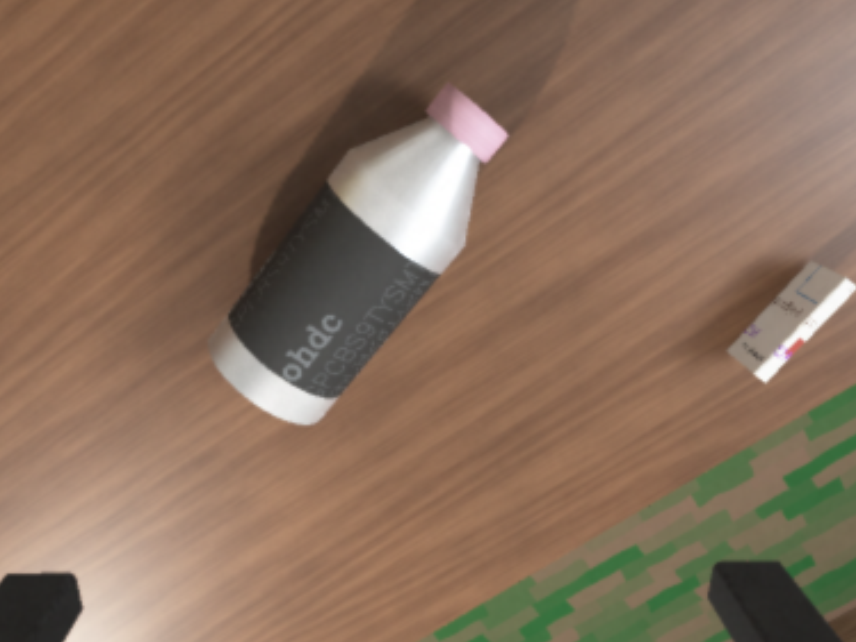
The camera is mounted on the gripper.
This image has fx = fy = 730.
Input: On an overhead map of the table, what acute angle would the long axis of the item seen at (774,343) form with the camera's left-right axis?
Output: 53 degrees
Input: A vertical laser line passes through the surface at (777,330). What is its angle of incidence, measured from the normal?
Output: 89 degrees
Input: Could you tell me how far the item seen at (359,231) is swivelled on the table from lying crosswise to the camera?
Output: 50 degrees
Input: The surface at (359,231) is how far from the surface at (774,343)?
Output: 20 cm
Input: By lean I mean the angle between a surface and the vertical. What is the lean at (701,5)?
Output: 90 degrees
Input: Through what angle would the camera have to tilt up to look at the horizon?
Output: 69 degrees
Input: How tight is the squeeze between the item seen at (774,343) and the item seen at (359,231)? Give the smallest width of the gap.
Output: 15 cm
